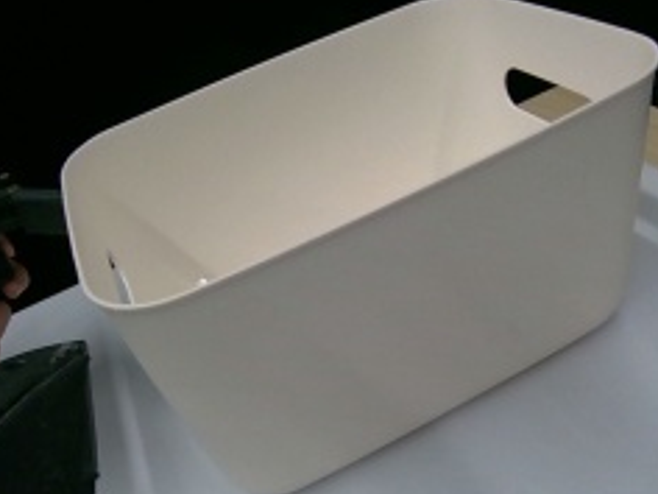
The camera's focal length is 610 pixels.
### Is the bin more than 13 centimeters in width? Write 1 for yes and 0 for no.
1

